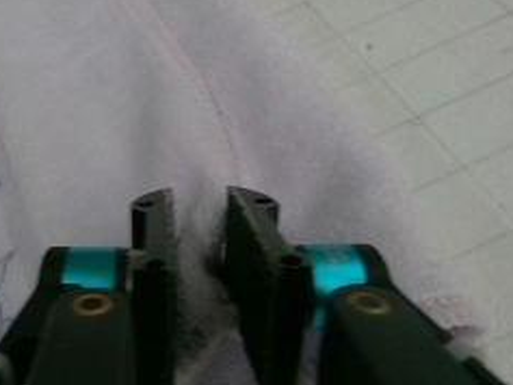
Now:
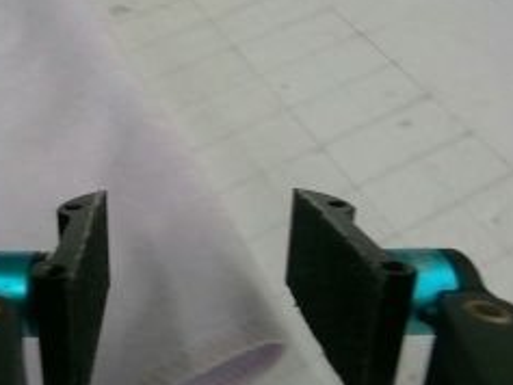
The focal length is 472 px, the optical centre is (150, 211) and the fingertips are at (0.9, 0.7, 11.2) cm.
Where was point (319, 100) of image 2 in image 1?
[414, 62]
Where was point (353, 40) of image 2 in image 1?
out of view
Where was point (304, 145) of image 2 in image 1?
[397, 117]
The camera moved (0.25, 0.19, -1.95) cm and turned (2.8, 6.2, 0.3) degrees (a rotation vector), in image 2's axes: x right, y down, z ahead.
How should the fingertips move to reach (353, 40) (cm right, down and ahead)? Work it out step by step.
In image 1: out of view, so can't triangulate
Depth: about 18.3 cm
Right of the camera = (x - centre x) * depth / focal length = (353 - 150) * 18.3 / 472 = 7.9 cm
Down from the camera = (y - centre y) * depth / focal length = (40 - 211) * 18.3 / 472 = -6.6 cm
Offset = (right, down, depth) - fingertips = (7.9, -6.6, 18.3) - (0.9, 0.7, 11.2) = (7.0, -7.3, 7.1) cm
Between the fingers? no
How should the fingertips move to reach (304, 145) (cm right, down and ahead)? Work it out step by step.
In image 1: (397, 117)
Lens distortion: small
With the camera's turn undone = (397, 117) rotated by (-2.8, -6.2, -0.3) degrees = (333, 144)
Disparity in x = 333 - 304 = 29 px
Pixels from centre = 333 - 150 = 183 px
Depth = (focal length * move right - pixels from centre * move ahead) / disparity = (472 * 0.25 - 183 * (-1.95)) / 29 = (118 - (-356.85)) / 29 = 474.85 / 29 = 16.4 cm
Right of the camera = (x - centre x) * depth / focal length = (304 - 150) * 16.4 / 472 = 5.4 cm
Down from the camera = (y - centre y) * depth / focal length = (145 - 211) * 16.4 / 472 = -2.3 cm
Offset = (right, down, depth) - fingertips = (5.4, -2.3, 16.4) - (0.9, 0.7, 11.2) = (4.5, -3.0, 5.2) cm
Between the fingers? no
